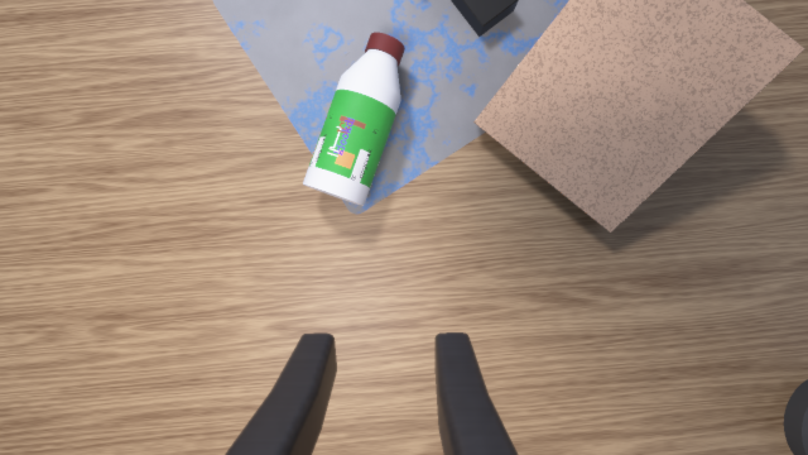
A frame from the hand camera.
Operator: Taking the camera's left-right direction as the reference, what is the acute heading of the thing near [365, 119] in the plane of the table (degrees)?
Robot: 71
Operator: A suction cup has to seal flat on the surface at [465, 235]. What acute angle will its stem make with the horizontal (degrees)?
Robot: 90
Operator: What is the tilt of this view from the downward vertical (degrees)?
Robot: 1
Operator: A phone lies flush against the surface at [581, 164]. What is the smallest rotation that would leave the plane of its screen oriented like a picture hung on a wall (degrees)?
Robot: 67
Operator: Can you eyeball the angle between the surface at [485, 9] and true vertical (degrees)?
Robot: 90
